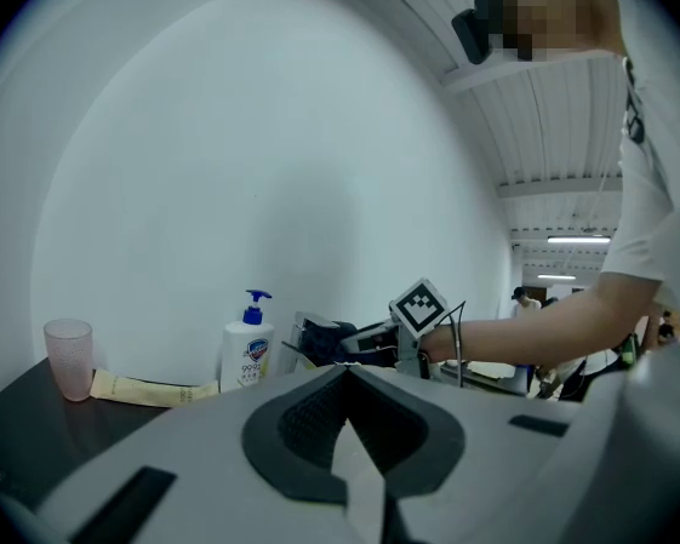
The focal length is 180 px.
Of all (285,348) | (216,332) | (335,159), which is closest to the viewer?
(216,332)

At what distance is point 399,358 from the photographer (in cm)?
25.5

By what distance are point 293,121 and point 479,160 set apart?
2.098m

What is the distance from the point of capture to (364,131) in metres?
0.500

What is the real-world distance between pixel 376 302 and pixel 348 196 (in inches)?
12.40

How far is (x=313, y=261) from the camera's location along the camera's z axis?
0.414 m

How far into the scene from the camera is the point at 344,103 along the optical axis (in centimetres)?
45.1

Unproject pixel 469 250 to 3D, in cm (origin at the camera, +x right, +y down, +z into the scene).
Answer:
(89.4, -15.2, 110.2)

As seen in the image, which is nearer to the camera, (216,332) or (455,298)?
(216,332)

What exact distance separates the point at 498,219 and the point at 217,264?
299.8 cm

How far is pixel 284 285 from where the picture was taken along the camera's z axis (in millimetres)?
376

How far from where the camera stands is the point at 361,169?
49.5cm

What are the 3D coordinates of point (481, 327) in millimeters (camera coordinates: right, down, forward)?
(217, 86, 232)

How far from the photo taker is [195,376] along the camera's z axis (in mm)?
268

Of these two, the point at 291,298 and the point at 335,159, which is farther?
the point at 335,159

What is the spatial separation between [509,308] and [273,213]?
4423mm

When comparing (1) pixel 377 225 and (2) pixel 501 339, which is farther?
(1) pixel 377 225

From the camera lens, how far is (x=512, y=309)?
10.300 feet

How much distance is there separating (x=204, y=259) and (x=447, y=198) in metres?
1.081

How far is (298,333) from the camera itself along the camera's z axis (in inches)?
12.41

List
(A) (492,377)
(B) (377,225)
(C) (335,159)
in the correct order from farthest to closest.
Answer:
(A) (492,377)
(B) (377,225)
(C) (335,159)

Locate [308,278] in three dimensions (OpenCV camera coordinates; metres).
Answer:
(-0.071, 0.014, 0.409)

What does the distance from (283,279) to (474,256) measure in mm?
1384
